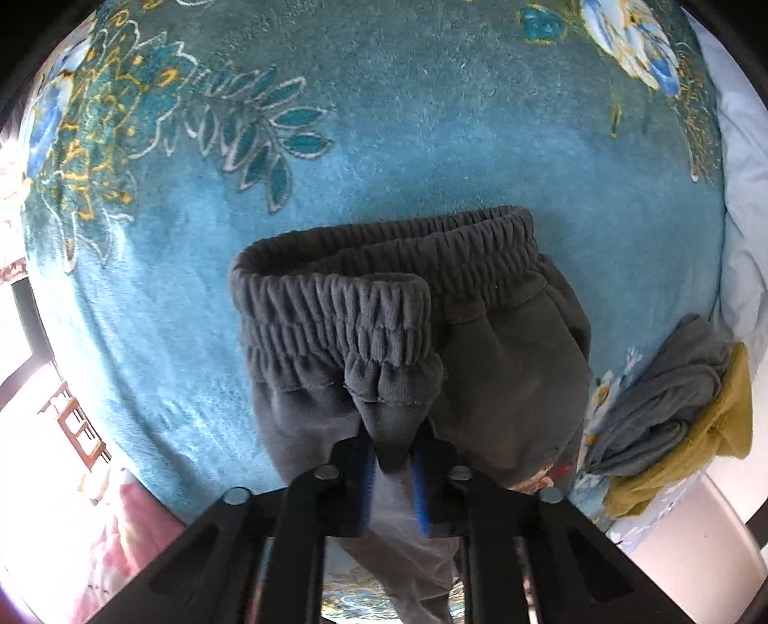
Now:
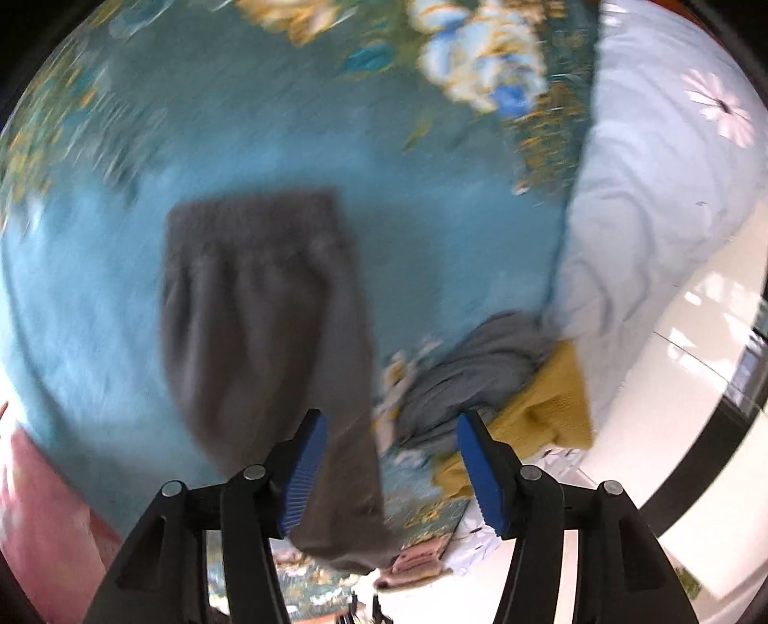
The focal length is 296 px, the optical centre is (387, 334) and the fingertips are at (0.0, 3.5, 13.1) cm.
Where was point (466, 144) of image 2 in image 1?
[653, 126]
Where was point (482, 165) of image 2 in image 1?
[670, 150]
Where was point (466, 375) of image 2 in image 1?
[671, 391]
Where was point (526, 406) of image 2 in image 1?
[715, 418]
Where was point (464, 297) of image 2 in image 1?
[665, 302]
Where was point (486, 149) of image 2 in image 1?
[668, 131]
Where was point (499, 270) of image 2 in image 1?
[689, 267]
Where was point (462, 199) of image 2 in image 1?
[662, 189]
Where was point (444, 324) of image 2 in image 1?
[646, 335]
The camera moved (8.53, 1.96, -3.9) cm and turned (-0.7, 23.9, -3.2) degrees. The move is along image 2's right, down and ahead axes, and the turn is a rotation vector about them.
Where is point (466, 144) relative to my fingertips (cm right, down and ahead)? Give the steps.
Same point in image 1: (653, 126)
Lens distortion: too large to triangulate
Depth by eye ≈ 23.1 cm
Right of the camera ≈ 7.5 cm
Down from the camera ≈ -18.0 cm
From the fingertips = (right, down, depth) - fingertips = (7.5, -18.0, 23.1) - (0.0, 3.5, 13.1) = (7.5, -21.5, 10.0) cm
Is that point where the fingertips would close? no
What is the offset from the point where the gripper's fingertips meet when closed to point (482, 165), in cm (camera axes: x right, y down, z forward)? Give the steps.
Same point in image 1: (670, 150)
Lens distortion: too large to triangulate
Depth by eye ≈ 25.0 cm
Right of the camera ≈ 9.5 cm
Down from the camera ≈ -16.9 cm
From the fingertips = (right, down, depth) - fingertips = (9.5, -16.9, 25.0) - (0.0, 3.5, 13.1) = (9.5, -20.4, 11.9) cm
Is that point where the fingertips would close? no
